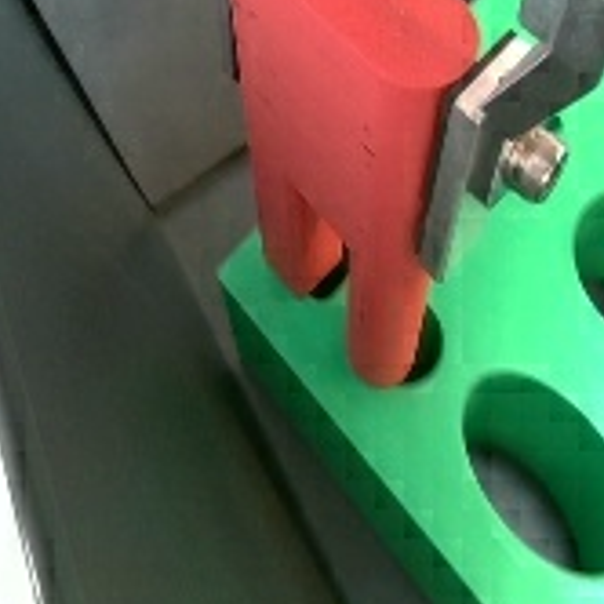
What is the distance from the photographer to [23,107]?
0.564 feet

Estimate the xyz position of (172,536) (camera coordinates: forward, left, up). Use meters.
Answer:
(0.116, 0.026, -0.035)

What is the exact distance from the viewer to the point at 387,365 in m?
0.18

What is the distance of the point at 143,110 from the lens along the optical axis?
272mm

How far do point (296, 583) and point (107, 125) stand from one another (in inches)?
7.09

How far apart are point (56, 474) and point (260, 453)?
5.60 inches

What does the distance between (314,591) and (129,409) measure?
0.09m

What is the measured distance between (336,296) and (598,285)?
0.424 feet

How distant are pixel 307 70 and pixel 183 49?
0.16m

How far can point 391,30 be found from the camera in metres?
0.12

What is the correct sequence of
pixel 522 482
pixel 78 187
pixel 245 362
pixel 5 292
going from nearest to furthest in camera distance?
pixel 5 292
pixel 78 187
pixel 522 482
pixel 245 362

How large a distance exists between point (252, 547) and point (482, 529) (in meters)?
0.07

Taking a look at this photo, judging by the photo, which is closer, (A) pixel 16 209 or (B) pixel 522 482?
(A) pixel 16 209

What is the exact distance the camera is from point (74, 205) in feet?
0.56

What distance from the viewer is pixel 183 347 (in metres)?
0.20

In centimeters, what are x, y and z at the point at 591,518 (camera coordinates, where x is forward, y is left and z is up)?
(19.7, -9.9, -5.5)

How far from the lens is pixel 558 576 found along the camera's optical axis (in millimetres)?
163

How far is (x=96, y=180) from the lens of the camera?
0.696 ft

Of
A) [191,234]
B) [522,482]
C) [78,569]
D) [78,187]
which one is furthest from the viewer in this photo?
[191,234]

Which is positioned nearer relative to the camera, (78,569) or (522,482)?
(78,569)

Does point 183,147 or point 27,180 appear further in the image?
point 183,147

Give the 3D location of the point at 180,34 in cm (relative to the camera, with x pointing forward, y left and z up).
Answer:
(27.2, 6.0, 9.8)

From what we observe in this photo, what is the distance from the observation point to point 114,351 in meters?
0.14
